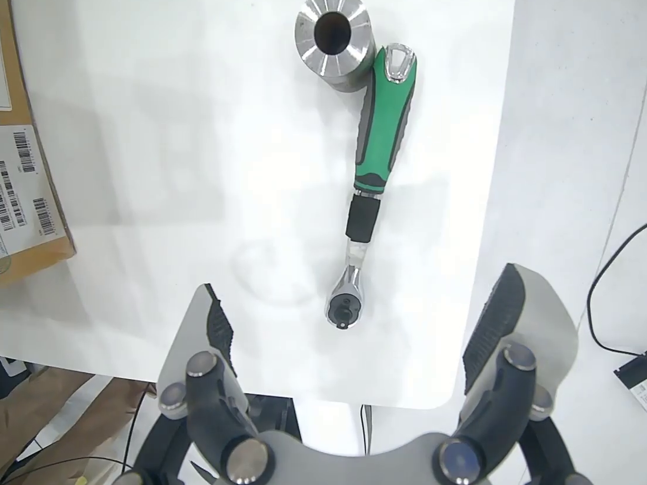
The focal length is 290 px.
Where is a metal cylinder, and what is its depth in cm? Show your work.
Pixel: (336, 39)
Edge pixels: (297, 48), (372, 33)
Size in the image = √((372 − 297)² + (48 − 33)²) = 76 px
True size ≈ 3.8 cm
Depth = focal length × true size / size in the image = 290 × 3.8 / 76 = 14.5 cm
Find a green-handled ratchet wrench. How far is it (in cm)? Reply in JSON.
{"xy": [376, 138], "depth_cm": 18.0}
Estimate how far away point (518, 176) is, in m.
0.702
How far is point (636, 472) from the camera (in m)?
1.039
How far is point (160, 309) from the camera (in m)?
0.287
